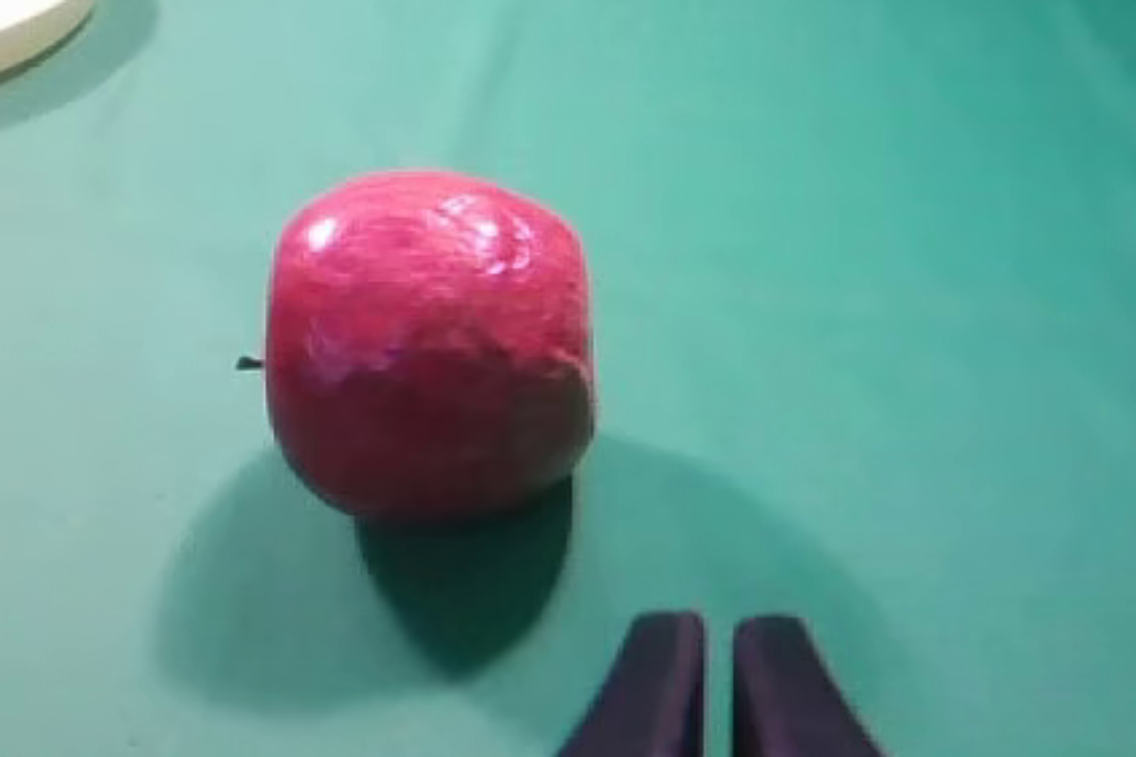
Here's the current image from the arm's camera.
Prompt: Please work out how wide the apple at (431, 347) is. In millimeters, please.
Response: 66

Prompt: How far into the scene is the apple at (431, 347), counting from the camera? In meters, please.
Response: 0.267

